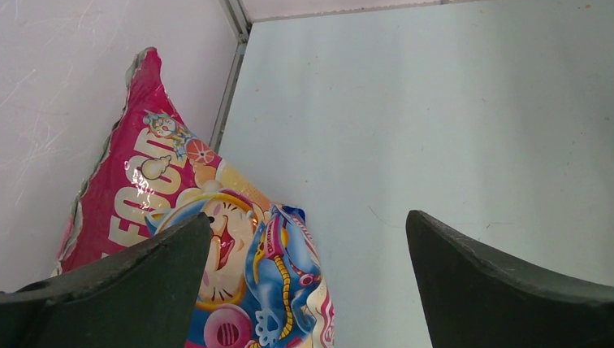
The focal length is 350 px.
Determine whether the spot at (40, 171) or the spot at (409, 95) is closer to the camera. It looks like the spot at (40, 171) is nearer.
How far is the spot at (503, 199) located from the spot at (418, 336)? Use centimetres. Roughly 18.8 centimetres.
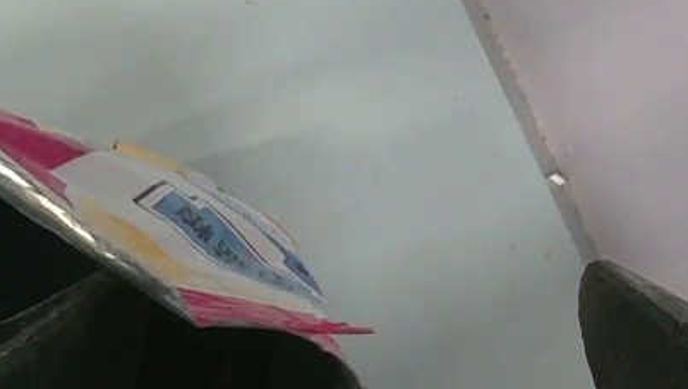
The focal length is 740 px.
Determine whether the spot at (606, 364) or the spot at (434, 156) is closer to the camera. It looks like the spot at (606, 364) is nearer.
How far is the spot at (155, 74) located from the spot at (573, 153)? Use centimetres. Roughly 31.2 centimetres.
